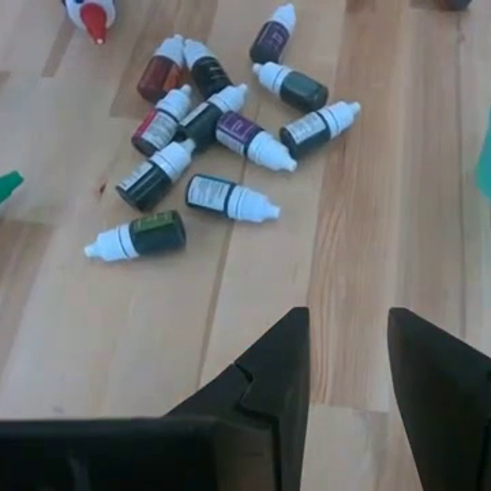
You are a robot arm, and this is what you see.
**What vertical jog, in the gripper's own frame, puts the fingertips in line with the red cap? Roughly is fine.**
Just 0.08 m up.

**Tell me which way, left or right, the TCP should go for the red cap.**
left

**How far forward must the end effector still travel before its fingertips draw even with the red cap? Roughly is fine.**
Roughly 0.20 m.

